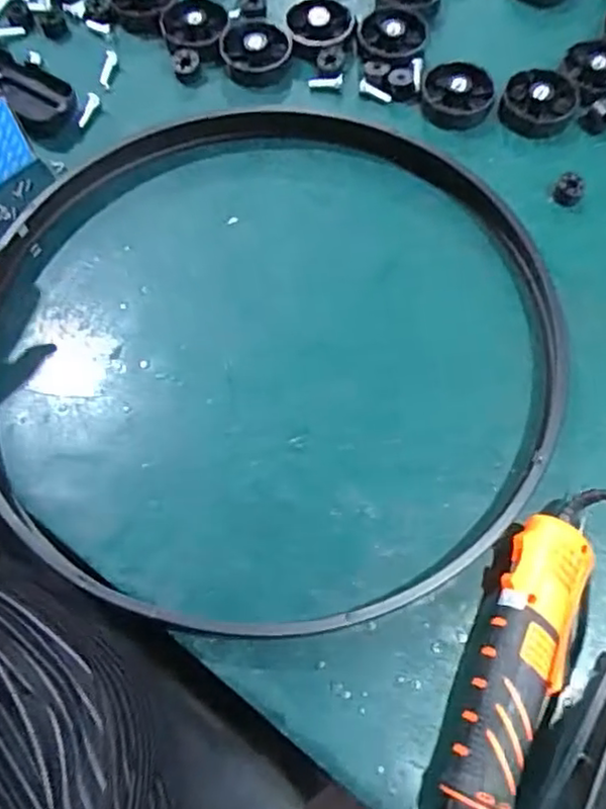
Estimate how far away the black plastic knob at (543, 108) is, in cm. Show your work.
Endpoints: (498, 104), (578, 104)
Actual size ≈ 7.6 cm
Apparent size = 578 − 498 = 80 px
Focal length ≈ 660 px
Depth = focal length × actual size ÷ apparent size = 660 × 7.6 ÷ 80 = 62.7 cm
